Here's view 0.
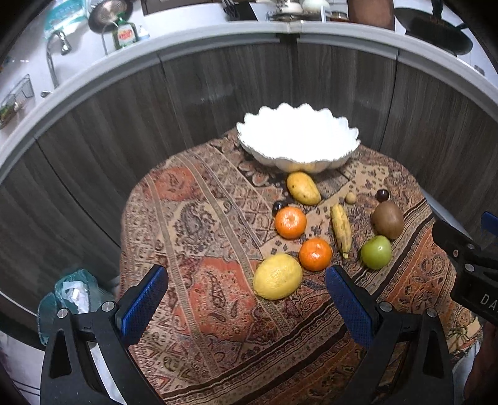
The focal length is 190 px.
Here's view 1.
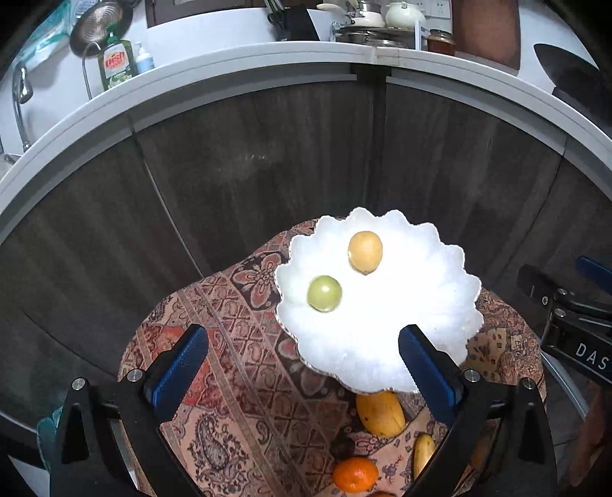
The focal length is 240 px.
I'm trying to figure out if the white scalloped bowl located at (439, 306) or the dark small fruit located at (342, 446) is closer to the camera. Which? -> the dark small fruit
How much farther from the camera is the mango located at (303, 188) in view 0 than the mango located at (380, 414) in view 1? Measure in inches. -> 4.4 inches
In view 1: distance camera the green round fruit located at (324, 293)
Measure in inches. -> around 11.7 inches
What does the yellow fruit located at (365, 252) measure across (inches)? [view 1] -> around 2.1 inches
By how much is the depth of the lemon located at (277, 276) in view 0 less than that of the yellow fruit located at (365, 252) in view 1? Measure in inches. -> 5.3 inches
